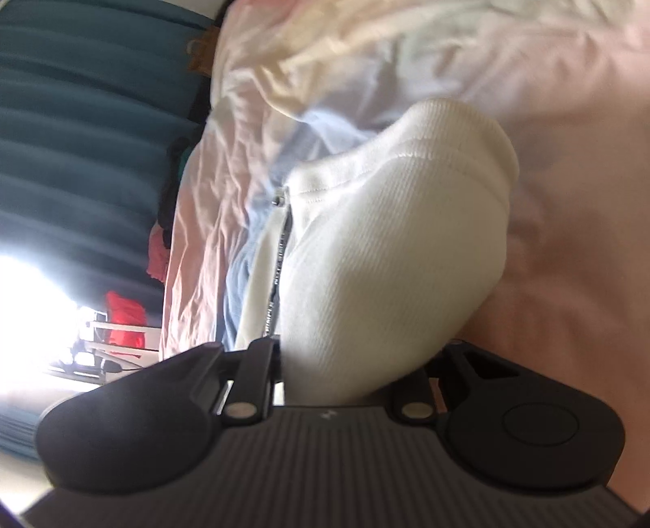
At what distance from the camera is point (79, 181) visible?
113.9 cm

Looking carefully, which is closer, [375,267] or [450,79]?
[375,267]

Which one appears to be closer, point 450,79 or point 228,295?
point 450,79

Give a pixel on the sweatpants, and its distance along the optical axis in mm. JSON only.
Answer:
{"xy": [389, 260], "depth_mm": 76}

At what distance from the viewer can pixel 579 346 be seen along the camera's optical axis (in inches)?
3.54

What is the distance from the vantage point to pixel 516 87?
132mm

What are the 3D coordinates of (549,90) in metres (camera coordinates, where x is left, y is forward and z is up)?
(-0.120, 0.115, 0.090)

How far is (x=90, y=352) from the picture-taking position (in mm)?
939

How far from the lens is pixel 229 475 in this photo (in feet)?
0.126

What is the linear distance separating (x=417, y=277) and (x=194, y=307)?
1.604ft

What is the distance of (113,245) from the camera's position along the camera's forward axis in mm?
1319

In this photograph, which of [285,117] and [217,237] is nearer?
[285,117]

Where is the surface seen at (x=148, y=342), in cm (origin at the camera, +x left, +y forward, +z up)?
(85.8, 117.9, -41.9)

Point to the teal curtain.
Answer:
(81, 121)

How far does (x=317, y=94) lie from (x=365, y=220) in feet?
0.935

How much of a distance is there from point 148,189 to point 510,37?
5.526ft

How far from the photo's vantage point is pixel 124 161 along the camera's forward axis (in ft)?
4.175

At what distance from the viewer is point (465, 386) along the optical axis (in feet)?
0.212

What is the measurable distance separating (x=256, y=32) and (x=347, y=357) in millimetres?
621
